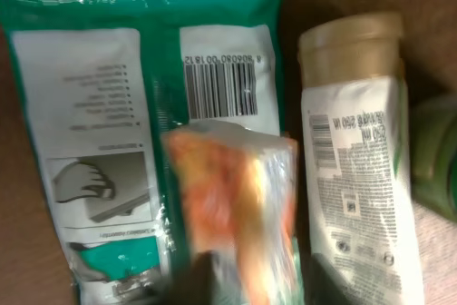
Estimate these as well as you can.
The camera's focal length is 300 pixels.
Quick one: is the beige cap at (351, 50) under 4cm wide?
yep
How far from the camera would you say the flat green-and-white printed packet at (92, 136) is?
15.2cm
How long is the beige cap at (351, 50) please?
4.3cm
